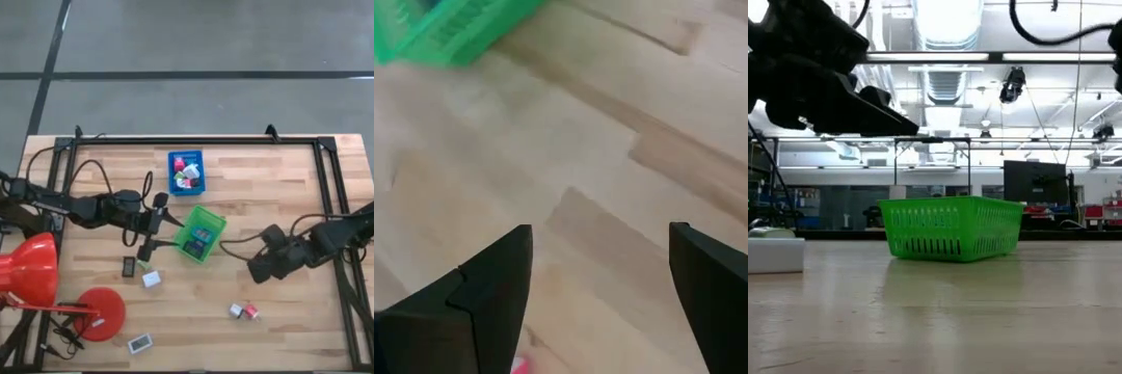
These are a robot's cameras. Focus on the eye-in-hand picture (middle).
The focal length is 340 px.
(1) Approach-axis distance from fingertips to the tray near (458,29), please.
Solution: Looks like 96 mm.
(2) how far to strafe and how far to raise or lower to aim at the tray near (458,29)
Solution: Correction is 72 mm left and 69 mm up.
